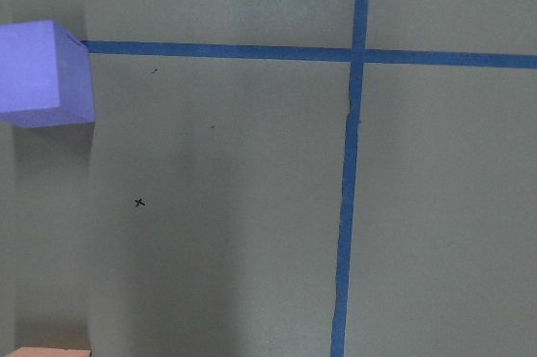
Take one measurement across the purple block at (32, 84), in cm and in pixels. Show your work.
True size: about 7.6 cm
Opposite edges: (27, 22), (37, 126)
Size in the image = sqrt((37 - 27)^2 + (126 - 22)^2) = 104 px
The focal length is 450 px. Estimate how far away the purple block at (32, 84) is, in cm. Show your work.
Depth = focal length * true size / size in the image = 450 * 7.6 / 104 = 32.9 cm
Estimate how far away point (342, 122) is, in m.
0.349
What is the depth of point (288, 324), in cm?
35.7
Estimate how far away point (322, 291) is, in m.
0.354
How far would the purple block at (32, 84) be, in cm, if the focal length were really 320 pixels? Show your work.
Depth = focal length * true size / size in the image = 320 * 7.6 / 104 = 23.4 cm
